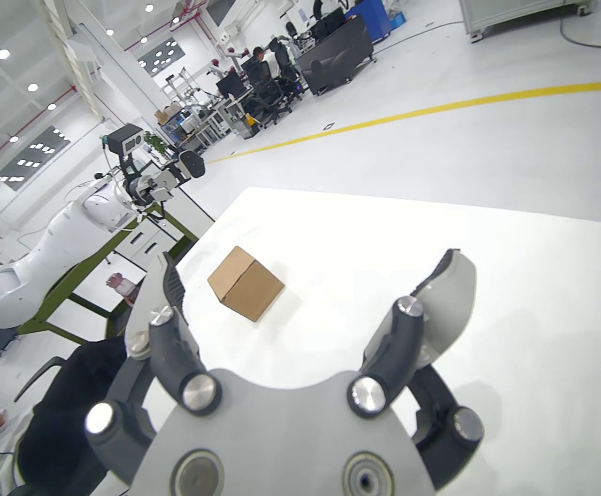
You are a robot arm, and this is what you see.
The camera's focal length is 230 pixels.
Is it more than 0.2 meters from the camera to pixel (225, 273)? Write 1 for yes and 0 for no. 1
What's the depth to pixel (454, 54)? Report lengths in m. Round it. 1.99
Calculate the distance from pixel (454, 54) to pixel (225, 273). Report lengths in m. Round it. 2.93
